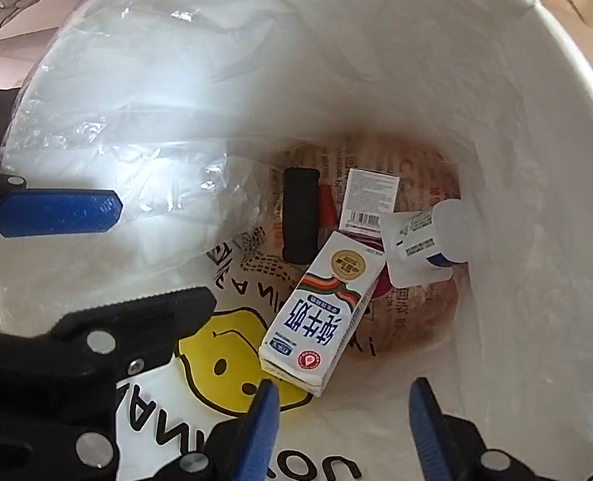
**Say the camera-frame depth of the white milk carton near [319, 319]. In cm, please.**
Estimated at 25.9 cm.

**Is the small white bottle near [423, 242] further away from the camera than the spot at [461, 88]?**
yes

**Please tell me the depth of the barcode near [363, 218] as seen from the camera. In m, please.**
Depth: 0.314 m.

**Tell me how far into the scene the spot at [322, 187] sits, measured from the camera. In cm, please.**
Approximately 34.6 cm.

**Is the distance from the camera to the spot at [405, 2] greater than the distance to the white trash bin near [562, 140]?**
yes

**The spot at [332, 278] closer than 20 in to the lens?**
yes

